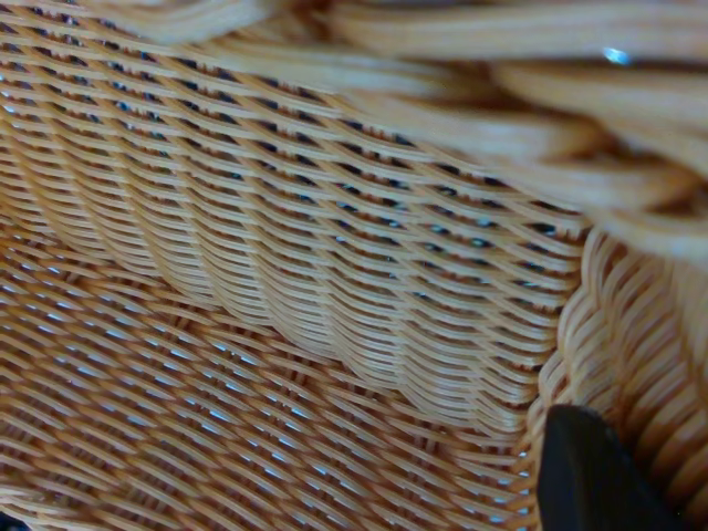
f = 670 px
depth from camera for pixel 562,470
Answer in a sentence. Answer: Pixel 562,470 is at a depth of 10.6 centimetres.
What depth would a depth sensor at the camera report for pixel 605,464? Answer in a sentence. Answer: The distance between the lens and pixel 605,464 is 10.1 centimetres.
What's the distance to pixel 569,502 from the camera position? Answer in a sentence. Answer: The depth at pixel 569,502 is 9.6 centimetres.
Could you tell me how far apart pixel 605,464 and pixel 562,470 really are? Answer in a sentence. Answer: The segment joining pixel 605,464 and pixel 562,470 has a length of 0.7 centimetres.
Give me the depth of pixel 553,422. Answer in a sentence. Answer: In camera coordinates, pixel 553,422 has a depth of 11.8 centimetres.
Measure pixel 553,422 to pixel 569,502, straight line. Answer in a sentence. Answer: In the real scene, pixel 553,422 and pixel 569,502 are separated by 2.4 centimetres, point to point.
